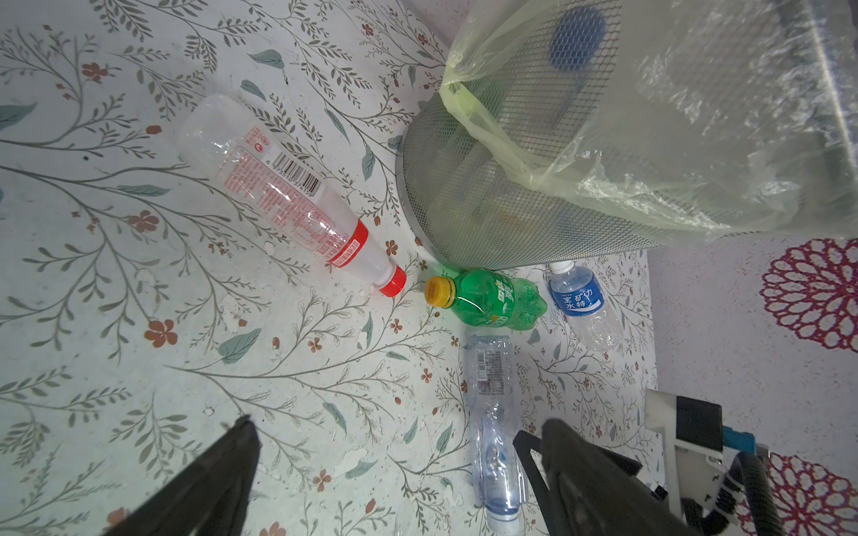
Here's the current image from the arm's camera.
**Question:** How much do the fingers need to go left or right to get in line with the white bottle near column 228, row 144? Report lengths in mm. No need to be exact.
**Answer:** From here, 117mm to the left.

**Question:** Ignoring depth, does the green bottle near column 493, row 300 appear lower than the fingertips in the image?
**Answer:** No.

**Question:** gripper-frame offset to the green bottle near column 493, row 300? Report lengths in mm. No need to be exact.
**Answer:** The hand-frame displacement from the fingertips to the green bottle near column 493, row 300 is 91mm to the right, 88mm down and 207mm forward.

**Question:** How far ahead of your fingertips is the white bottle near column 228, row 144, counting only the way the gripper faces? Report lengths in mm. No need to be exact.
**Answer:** 146mm.

